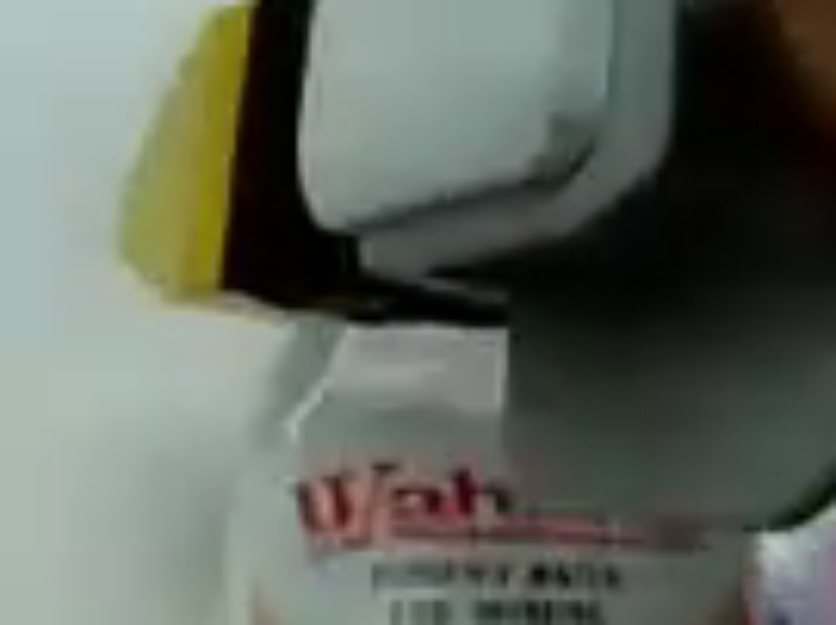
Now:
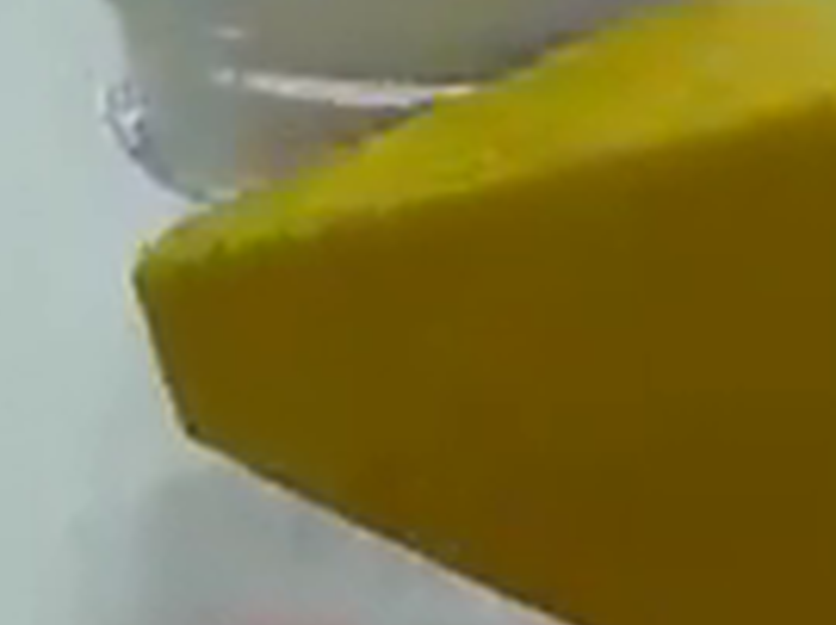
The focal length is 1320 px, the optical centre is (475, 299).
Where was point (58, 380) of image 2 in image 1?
out of view
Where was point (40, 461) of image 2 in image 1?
out of view
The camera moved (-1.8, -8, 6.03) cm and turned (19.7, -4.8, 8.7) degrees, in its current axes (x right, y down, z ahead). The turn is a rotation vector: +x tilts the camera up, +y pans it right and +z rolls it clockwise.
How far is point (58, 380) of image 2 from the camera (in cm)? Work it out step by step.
Same point in image 1: out of view, so can't triangulate
Depth ≈ 29.5 cm
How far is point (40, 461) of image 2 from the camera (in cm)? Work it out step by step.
Same point in image 1: out of view, so can't triangulate
Depth ≈ 27.2 cm
